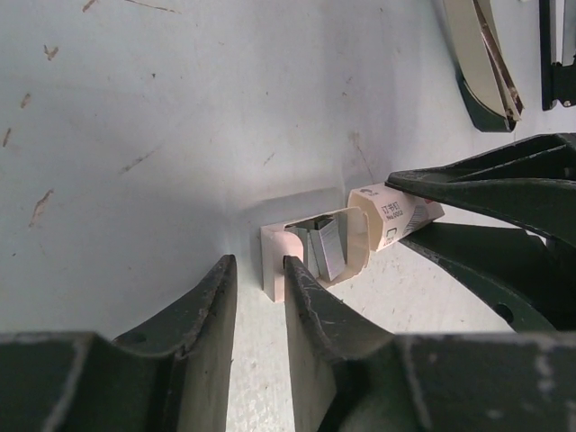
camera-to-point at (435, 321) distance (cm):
29.9
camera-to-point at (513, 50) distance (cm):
38.6
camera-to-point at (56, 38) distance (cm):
10.3
